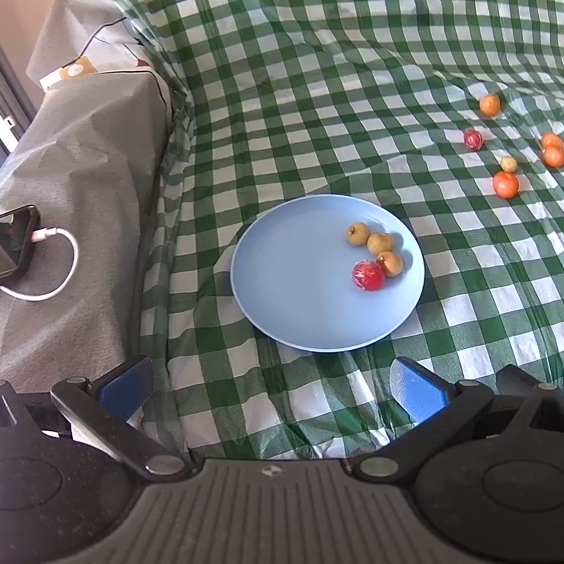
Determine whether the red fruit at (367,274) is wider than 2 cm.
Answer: Yes
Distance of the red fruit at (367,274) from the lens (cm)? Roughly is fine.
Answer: Approximately 34 cm
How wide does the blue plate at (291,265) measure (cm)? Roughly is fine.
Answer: Approximately 19 cm
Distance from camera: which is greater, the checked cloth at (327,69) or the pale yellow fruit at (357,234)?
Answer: The checked cloth
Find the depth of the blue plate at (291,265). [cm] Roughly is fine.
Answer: Approximately 38 cm
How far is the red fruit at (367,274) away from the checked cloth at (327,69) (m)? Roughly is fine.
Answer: Approximately 0.42 m
